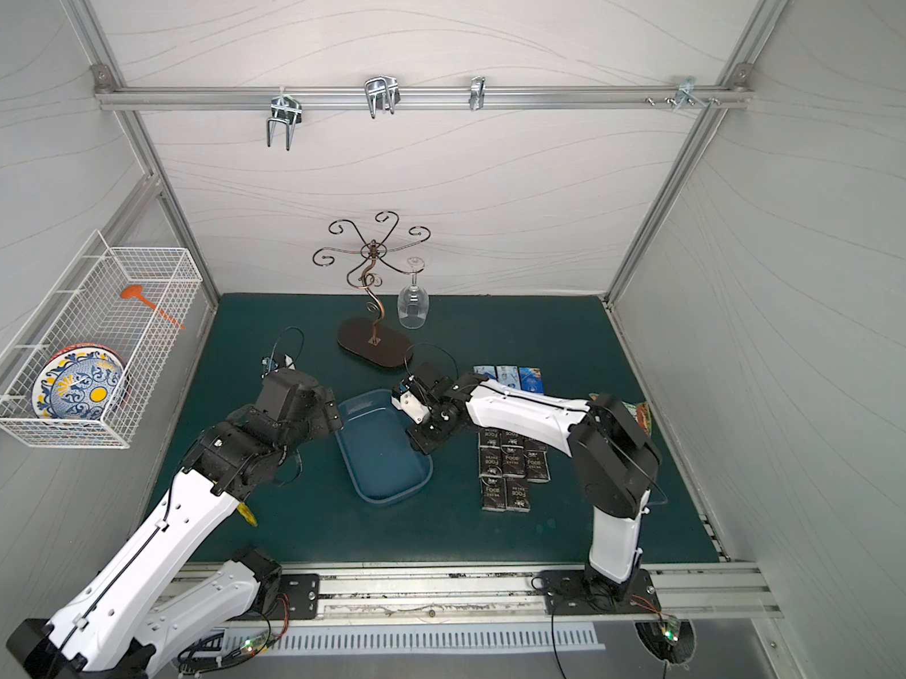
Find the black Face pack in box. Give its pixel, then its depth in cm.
(493, 494), 85.3 cm
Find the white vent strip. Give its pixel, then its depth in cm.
(290, 640), 71.5 cm
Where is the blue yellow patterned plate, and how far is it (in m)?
(82, 381), 0.636 m
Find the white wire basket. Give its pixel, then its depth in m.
(87, 366), 0.633 m
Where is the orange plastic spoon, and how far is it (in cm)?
(135, 291), 79.6 cm
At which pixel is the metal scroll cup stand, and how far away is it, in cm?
(362, 339), 110.6 cm
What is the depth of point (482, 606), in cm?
74.2
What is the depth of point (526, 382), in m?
1.024
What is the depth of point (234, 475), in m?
0.455
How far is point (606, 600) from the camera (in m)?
0.657
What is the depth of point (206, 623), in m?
0.551
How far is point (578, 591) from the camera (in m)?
0.752
